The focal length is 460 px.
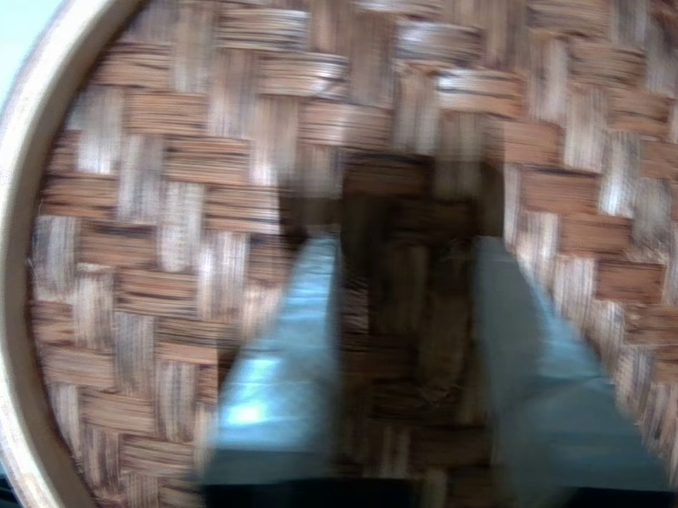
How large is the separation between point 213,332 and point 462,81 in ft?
0.309

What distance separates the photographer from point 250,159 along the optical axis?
12.1 centimetres

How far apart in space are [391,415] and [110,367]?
0.079 meters

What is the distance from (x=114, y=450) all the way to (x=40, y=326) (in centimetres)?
4.1

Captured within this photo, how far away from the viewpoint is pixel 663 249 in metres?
0.123

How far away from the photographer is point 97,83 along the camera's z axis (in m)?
0.122

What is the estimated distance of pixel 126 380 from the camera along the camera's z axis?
13.0cm

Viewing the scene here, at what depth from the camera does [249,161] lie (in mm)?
121

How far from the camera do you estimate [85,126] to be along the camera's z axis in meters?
0.123

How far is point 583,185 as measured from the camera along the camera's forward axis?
120mm

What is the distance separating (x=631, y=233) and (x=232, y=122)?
112 mm

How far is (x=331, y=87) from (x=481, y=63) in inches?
1.57

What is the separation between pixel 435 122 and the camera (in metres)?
0.119

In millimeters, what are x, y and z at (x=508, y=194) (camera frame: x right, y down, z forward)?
(45, -16, 120)

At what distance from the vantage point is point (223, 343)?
126 millimetres

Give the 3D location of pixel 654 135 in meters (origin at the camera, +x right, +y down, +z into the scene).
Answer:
(0.088, -0.033, 0.121)

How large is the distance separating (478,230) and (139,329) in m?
0.095

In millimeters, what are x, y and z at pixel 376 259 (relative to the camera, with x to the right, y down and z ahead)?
(10, 1, 122)
